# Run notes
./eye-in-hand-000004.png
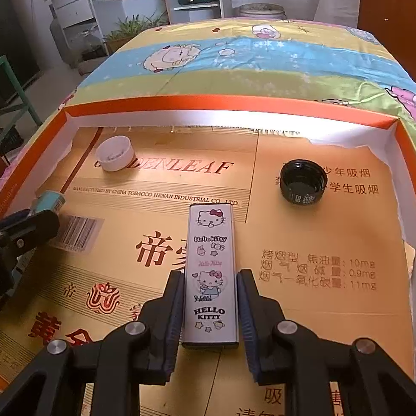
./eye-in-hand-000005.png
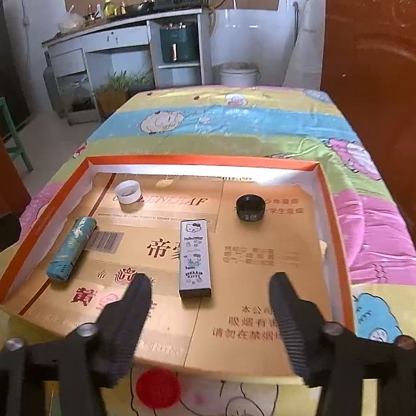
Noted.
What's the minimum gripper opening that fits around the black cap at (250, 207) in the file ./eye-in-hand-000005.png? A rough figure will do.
approximately 3 cm
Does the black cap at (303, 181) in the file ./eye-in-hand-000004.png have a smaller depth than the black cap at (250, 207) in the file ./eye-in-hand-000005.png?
yep
